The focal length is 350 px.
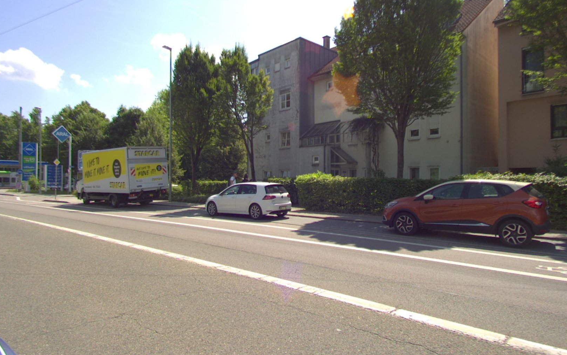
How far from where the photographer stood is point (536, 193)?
27.3 feet

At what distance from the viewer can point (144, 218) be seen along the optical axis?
49.2ft

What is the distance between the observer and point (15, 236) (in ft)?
30.6

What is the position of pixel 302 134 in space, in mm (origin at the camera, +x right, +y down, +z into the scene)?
(1307, -2979, 24753)

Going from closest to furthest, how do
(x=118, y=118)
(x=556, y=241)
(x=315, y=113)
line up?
(x=556, y=241) → (x=315, y=113) → (x=118, y=118)

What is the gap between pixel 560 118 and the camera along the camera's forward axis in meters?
15.7

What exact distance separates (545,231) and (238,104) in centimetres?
1529

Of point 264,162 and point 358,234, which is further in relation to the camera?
point 264,162

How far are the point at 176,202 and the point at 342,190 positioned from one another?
42.1 ft

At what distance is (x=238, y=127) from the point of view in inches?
821

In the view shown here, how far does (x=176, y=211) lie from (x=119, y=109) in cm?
3680

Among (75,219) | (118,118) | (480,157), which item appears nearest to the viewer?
(75,219)

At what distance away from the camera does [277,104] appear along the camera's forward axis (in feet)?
86.1

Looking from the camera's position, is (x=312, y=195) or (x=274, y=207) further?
(x=312, y=195)

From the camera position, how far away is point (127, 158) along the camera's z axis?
1916 cm

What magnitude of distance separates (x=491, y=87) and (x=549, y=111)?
17.6ft

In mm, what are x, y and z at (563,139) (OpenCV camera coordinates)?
(12129, -1599, 15406)

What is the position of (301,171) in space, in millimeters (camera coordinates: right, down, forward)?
(1266, -418, 24343)

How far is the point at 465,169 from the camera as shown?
18001 mm

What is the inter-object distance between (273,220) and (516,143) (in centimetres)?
1214

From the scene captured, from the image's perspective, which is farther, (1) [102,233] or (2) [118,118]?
(2) [118,118]

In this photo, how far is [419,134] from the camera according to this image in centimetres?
1974

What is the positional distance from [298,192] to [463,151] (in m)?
9.04
